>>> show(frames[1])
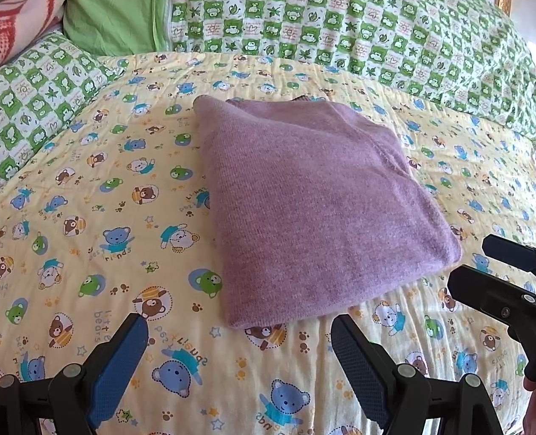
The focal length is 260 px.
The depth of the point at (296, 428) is 139 mm.
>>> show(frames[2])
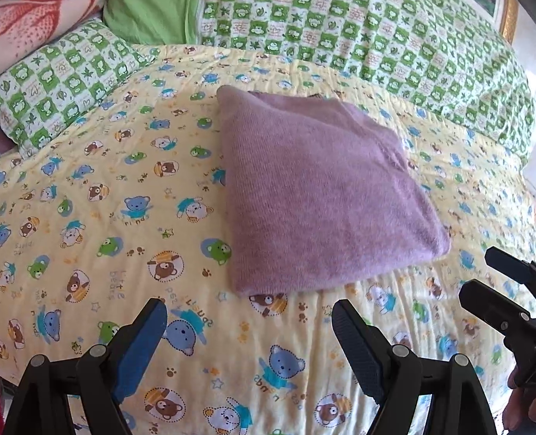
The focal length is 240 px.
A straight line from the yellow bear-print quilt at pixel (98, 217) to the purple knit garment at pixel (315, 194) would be 219 mm long.
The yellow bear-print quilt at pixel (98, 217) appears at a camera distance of 204 mm.
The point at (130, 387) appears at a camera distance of 56 mm.
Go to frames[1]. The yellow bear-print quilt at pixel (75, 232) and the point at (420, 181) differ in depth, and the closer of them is the yellow bear-print quilt at pixel (75, 232).
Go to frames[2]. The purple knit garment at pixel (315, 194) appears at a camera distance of 209 mm.
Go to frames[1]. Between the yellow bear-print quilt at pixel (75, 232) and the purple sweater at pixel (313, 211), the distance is 233 mm.
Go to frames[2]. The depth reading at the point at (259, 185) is 205 mm.
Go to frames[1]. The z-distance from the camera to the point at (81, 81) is 338 mm.
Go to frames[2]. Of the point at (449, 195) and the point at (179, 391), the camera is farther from the point at (449, 195).
